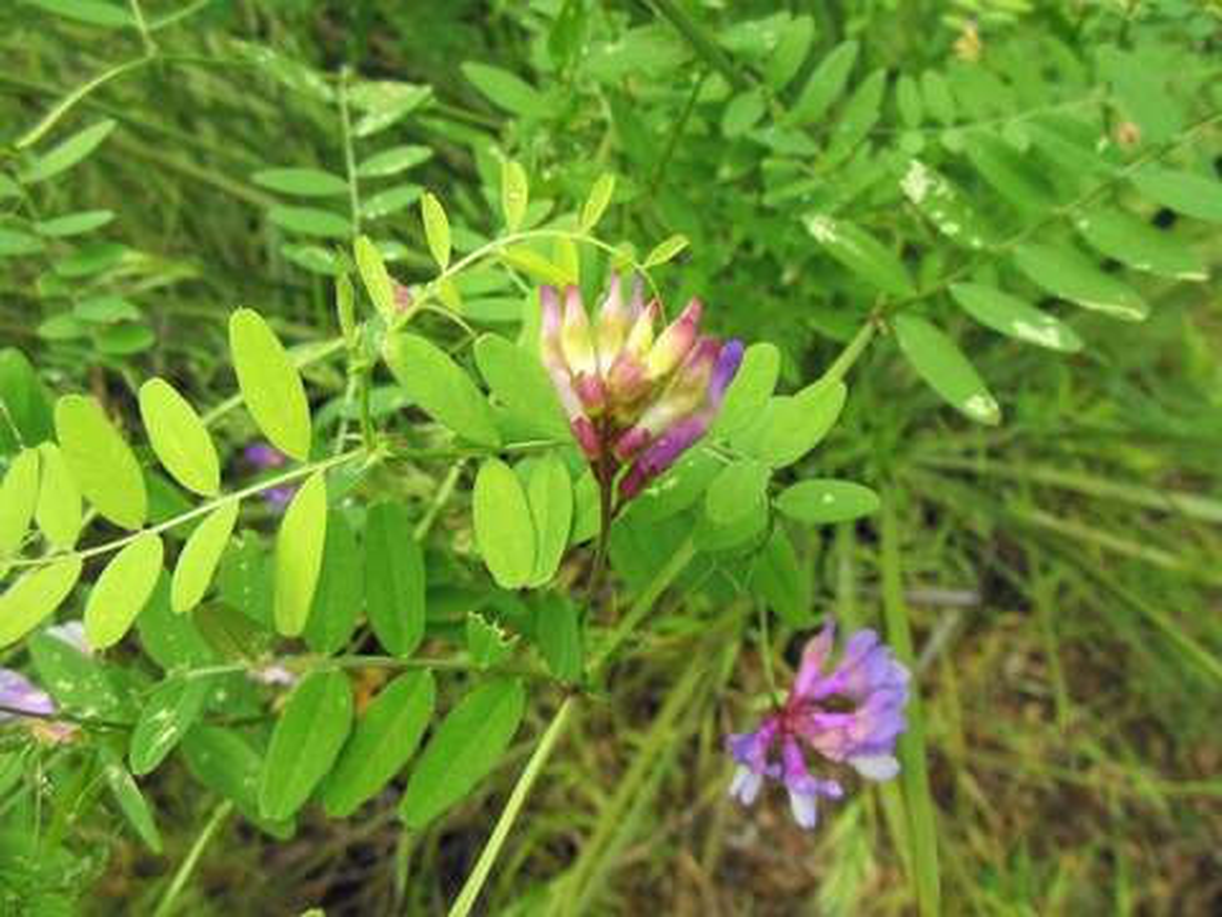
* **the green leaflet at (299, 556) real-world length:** 0.8 in
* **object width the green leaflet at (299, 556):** 0.2 in
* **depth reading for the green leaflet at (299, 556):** 10.0 in
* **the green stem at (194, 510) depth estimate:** 10.4 in
